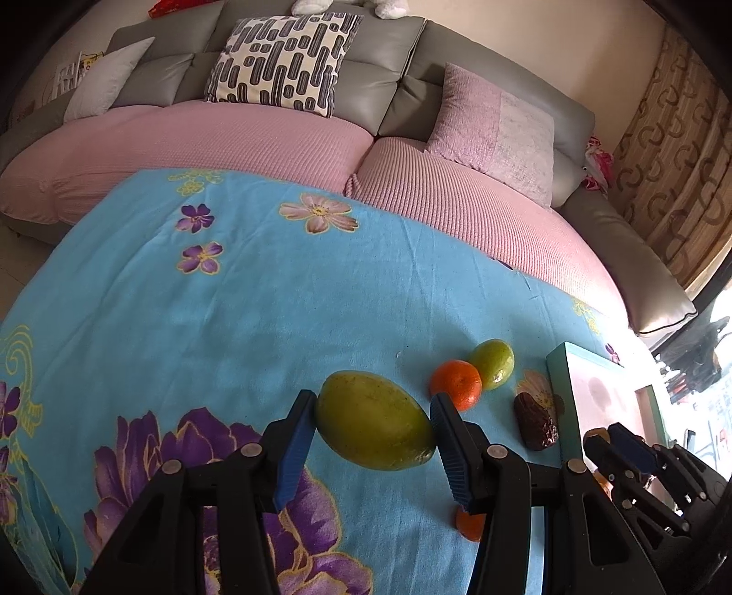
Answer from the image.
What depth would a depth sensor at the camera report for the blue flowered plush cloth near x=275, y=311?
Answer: around 20.2 cm
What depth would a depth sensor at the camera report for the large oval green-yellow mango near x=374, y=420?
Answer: around 9.6 cm
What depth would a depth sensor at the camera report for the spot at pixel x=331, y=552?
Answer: around 11.6 cm
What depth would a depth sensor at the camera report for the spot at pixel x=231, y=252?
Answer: around 22.0 cm
